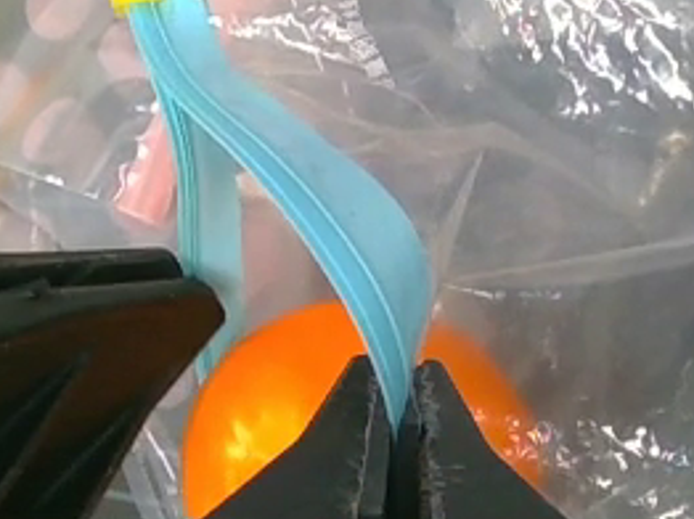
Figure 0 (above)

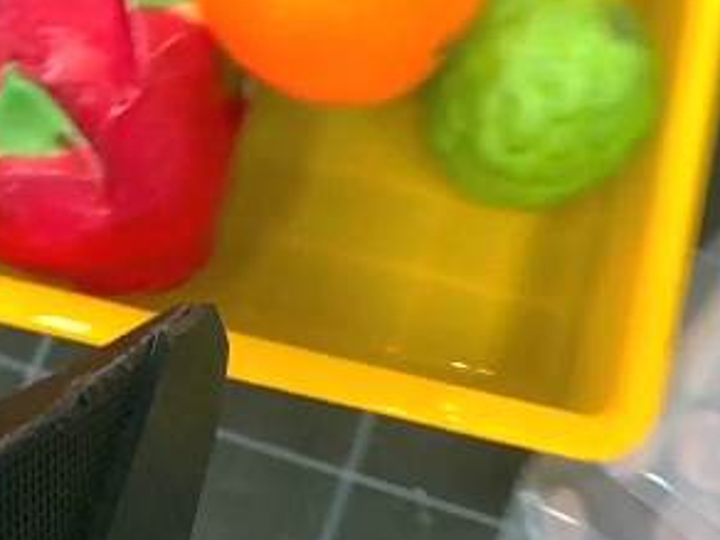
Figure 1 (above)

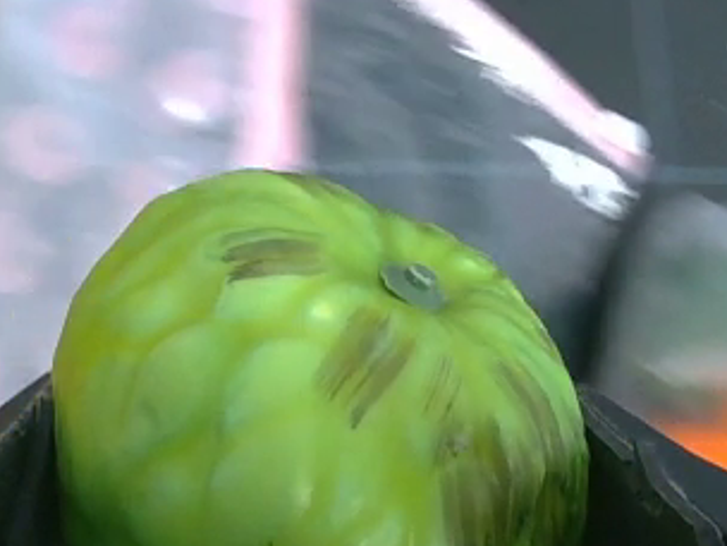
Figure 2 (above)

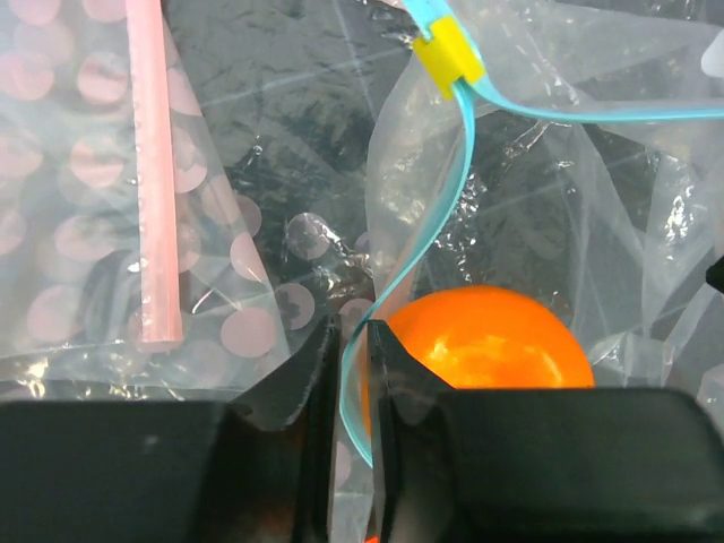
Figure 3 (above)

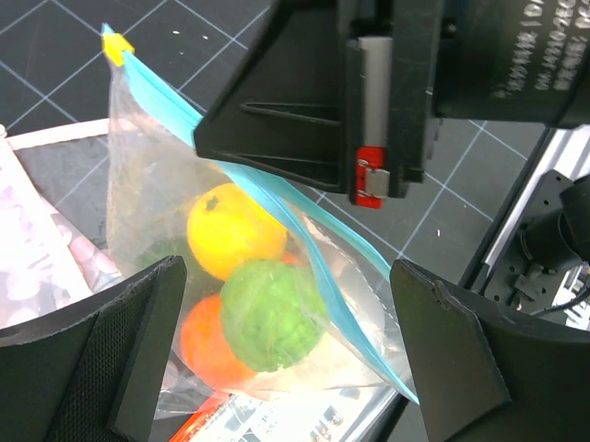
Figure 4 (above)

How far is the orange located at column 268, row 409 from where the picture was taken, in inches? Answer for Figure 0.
approx. 7.9in
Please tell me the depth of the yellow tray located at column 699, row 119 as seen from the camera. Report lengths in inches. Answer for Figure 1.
approx. 10.7in
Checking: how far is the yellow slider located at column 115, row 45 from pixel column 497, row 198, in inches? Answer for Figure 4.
approx. 16.7in
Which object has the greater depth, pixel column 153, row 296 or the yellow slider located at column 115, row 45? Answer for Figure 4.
the yellow slider located at column 115, row 45
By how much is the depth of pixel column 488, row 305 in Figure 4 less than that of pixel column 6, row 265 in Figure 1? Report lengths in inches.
8.0in
